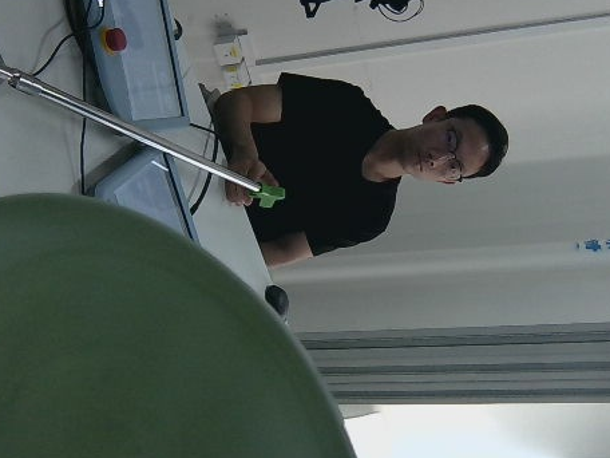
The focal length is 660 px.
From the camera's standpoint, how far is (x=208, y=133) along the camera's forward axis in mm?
1232

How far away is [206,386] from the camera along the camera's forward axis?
203 millimetres

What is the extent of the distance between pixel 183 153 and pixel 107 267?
782 millimetres

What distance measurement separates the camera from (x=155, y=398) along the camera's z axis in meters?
0.20

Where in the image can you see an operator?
[341, 169]

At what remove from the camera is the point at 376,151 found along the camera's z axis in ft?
4.52

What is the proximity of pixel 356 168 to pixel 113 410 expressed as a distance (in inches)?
48.51

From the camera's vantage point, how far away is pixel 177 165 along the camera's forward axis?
109.4cm

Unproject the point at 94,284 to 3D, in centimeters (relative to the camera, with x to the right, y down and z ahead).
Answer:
(-6.3, 1.7, 20.7)

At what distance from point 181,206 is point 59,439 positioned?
84.9 centimetres

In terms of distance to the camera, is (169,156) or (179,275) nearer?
(179,275)

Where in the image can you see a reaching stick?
[126, 127]

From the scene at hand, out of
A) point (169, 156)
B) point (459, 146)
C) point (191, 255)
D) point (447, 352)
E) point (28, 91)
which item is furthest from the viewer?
point (459, 146)

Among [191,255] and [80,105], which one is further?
[80,105]

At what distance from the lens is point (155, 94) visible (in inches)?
38.93

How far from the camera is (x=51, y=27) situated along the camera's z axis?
0.82 metres

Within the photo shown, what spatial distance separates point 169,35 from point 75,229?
89.3 cm

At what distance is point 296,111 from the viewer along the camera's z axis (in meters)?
1.40

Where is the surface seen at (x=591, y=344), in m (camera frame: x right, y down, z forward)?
(0.213, 0.086, 0.465)
